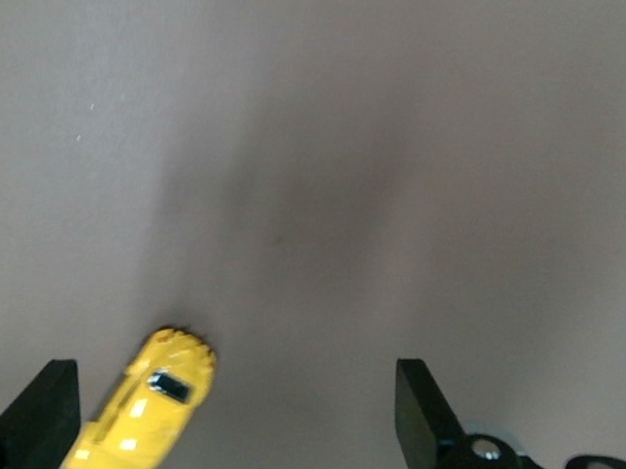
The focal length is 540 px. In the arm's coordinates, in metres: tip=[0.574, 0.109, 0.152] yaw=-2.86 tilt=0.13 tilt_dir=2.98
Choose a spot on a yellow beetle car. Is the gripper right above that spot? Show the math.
Yellow beetle car: at (115, 457)
Where the gripper would land: (225, 241)
Error right in the picture ≈ -0.061 m
Error up in the picture ≈ -0.104 m
Picture right, in the arm's axes = (cos(yaw), sin(yaw)) = (cos(-2.86), sin(-2.86)) = (-0.961, -0.278)
Picture up, in the arm's axes = (-sin(yaw), cos(yaw)) = (0.278, -0.961)
Move = error right · picture right + error up · picture up = -0.061 · (-0.961, -0.278) + (-0.104) · (0.278, -0.961) = (0.030, 0.117) m
New position = tip + move = (0.574, 0.109) + (0.030, 0.117) = (0.604, 0.226) m
Distance to move = √(0.030² + 0.117²) = 0.121 m
Lined up (within 0.02 m)? 0.121 ≥ 0.02, so no
